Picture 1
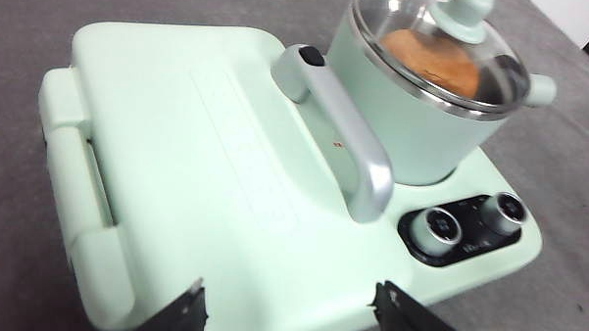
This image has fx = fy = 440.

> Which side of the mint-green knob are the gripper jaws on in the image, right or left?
left
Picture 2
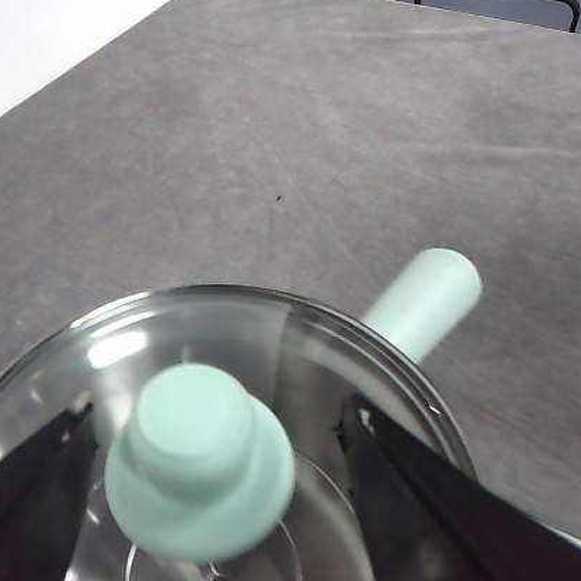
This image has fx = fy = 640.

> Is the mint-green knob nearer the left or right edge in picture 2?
left
